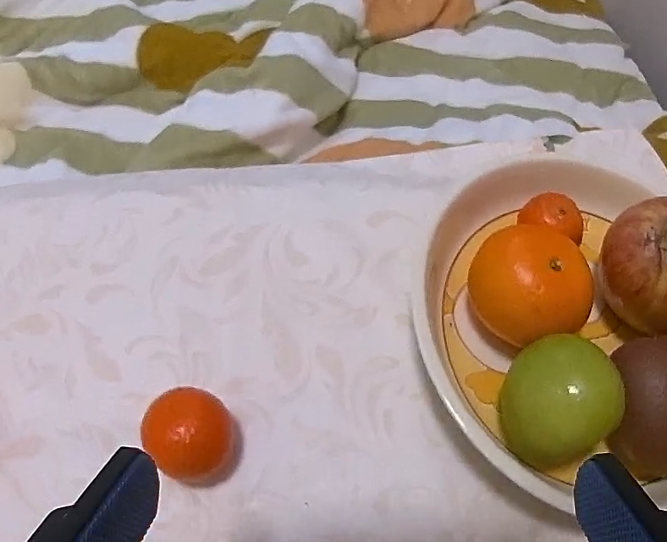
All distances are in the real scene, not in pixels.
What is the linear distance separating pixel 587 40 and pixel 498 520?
81.1 centimetres

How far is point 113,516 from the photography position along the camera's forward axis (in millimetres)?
84

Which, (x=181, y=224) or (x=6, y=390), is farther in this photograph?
(x=181, y=224)

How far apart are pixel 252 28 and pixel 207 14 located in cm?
10.2

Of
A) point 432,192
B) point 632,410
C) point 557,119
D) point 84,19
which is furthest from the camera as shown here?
point 84,19

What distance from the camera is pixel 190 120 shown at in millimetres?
504

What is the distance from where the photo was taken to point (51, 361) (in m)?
0.222

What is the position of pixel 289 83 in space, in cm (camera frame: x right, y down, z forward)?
(-4.8, -20.0, 53.0)

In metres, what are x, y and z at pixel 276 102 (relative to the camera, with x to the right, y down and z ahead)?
(-0.059, -0.172, 0.509)

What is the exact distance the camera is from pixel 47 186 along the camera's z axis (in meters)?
0.289

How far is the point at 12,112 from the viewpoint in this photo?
0.567 metres

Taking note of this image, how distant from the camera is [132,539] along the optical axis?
0.091 m

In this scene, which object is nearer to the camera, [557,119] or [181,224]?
[181,224]

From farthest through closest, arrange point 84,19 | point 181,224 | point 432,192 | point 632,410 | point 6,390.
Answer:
1. point 84,19
2. point 432,192
3. point 181,224
4. point 6,390
5. point 632,410

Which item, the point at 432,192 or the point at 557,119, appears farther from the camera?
the point at 557,119

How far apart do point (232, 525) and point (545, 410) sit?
0.429 feet

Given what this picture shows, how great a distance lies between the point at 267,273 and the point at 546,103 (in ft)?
1.800

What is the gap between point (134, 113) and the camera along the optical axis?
1.934 feet

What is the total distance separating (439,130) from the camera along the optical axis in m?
0.553

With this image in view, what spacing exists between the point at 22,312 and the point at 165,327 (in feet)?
0.270

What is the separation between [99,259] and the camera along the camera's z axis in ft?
0.838

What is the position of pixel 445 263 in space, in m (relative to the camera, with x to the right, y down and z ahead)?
(0.054, -0.004, 0.246)

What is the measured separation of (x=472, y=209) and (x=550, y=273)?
0.215 feet
